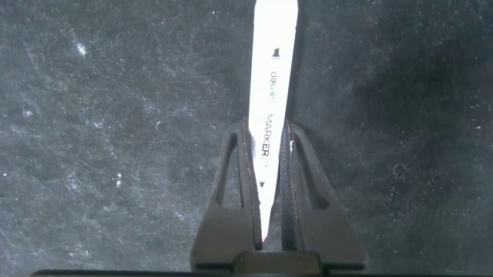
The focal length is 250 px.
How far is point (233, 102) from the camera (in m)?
0.117
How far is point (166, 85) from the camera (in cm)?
11.5
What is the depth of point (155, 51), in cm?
10.7
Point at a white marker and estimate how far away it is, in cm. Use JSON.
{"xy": [267, 95], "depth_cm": 10.8}
